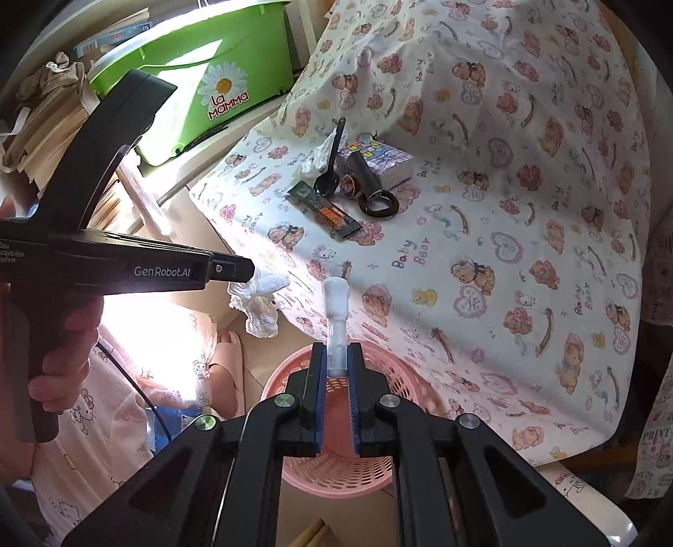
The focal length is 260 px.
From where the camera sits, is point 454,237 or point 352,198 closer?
point 454,237

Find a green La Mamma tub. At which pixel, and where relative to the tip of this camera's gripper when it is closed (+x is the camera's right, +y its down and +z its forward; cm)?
[202, 80], offset (-25.4, -42.0, 19.5)

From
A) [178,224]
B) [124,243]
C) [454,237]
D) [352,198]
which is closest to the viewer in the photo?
[124,243]

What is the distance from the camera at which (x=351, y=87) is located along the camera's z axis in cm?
26.9

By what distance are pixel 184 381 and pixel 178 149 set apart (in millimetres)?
438

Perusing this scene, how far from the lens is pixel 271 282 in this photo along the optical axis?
0.200 metres

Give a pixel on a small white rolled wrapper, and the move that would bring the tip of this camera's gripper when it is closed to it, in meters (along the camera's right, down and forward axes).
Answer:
(337,312), offset (-0.001, -0.022, -0.001)

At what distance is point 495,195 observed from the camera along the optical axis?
227 millimetres

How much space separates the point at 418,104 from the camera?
234 millimetres

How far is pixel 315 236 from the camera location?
0.754 ft

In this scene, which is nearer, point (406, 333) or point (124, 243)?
point (124, 243)

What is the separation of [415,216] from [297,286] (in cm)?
16.2

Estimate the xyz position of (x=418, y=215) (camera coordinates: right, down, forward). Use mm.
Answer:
(77, -64, 226)

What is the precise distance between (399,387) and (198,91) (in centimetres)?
64.9

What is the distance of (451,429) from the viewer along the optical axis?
6.2 centimetres

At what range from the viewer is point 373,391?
0.084 meters

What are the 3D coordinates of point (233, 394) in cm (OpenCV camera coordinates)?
(-24.5, 26.4, 54.0)

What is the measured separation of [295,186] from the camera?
27.0cm

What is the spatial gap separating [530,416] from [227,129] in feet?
2.088
